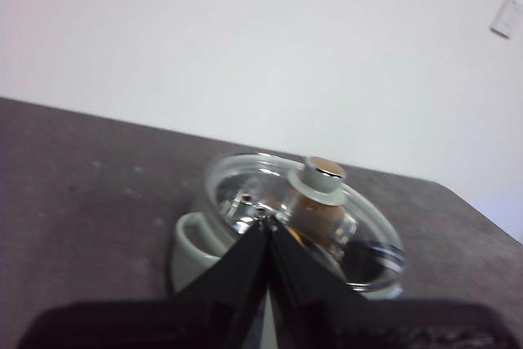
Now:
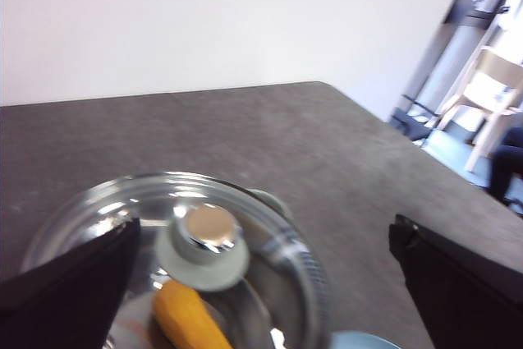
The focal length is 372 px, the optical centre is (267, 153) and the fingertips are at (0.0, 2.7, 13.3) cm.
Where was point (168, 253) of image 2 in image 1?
[296, 180]
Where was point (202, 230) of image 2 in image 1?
[323, 166]
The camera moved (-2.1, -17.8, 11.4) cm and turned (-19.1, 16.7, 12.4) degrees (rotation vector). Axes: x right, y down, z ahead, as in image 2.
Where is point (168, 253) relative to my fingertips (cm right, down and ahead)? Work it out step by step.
In image 1: (296, 180)
Lens distortion: small
With the camera's turn undone = (296, 180) rotated by (19.1, -16.7, -12.4) degrees = (177, 58)
Disparity in y = 58 - 253 = -195 px
Pixels from centre = 58 - 153 = -95 px
Depth = (focal length * move down - pixels from centre * move ahead) / disparity = (372 * (-17.8) - (-95) * 11.4) / (-195) = (-6621.6 - (-1083)) / (-195) = -5538.6 / (-195) = 28.4 cm
Right of the camera = (x - centre x) * depth / focal length = (168 - 267) * 28.4 / 372 = -7.6 cm
Down from the camera = (y - centre y) * depth / focal length = (253 - 153) * 28.4 / 372 = 7.6 cm
Offset = (right, down, depth) - fingertips = (-7.6, 7.6, 28.4) - (0.0, 2.7, 13.3) = (-7.6, 4.9, 15.1) cm
Would closing now pinch that exact spot? no
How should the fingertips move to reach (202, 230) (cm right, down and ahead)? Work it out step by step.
In image 1: (323, 166)
Lens distortion: small
With the camera's turn undone = (323, 166) rotated by (19.1, -16.7, -12.4) degrees = (201, 38)
Disparity in y = 38 - 230 = -192 px
Pixels from centre = 38 - 153 = -115 px
Depth = (focal length * move down - pixels from centre * move ahead) / disparity = (372 * (-17.8) - (-115) * 11.4) / (-192) = (-6621.6 - (-1311)) / (-192) = -5310.6 / (-192) = 27.7 cm
Right of the camera = (x - centre x) * depth / focal length = (202 - 267) * 27.7 / 372 = -4.8 cm
Down from the camera = (y - centre y) * depth / focal length = (230 - 153) * 27.7 / 372 = 5.7 cm
Offset = (right, down, depth) - fingertips = (-4.8, 5.7, 27.7) - (0.0, 2.7, 13.3) = (-4.8, 3.0, 14.4) cm
Would closing now pinch that exact spot? no
